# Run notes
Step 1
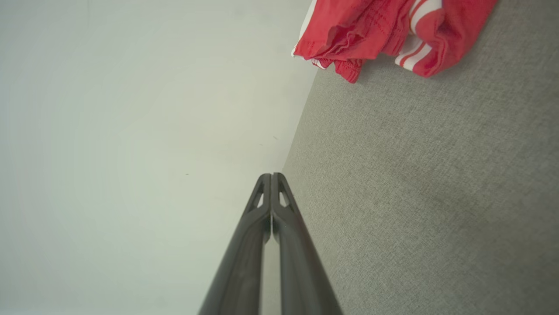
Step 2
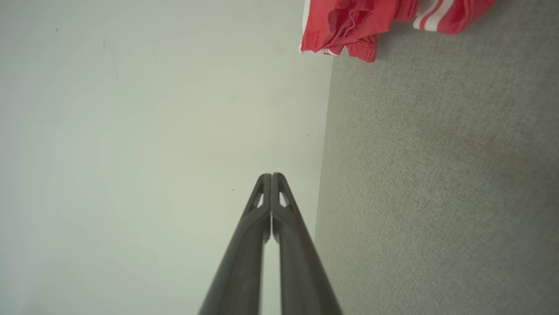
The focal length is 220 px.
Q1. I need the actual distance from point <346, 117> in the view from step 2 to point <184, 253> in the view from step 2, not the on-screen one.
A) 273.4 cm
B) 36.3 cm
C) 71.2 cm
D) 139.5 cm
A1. C

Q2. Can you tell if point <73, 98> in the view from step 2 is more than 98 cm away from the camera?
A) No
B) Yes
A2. A

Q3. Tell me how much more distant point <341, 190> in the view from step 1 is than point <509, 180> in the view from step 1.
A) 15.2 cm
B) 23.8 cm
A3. A

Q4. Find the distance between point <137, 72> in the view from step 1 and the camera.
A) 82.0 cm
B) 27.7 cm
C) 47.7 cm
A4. C

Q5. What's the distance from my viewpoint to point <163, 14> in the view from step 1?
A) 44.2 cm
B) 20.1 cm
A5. A

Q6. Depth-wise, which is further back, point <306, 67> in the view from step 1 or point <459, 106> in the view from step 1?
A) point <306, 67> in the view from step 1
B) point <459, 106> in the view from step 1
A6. A

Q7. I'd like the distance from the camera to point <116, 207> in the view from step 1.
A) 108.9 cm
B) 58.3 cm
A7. B

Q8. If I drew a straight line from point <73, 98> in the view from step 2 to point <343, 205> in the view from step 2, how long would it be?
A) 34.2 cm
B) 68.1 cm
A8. B

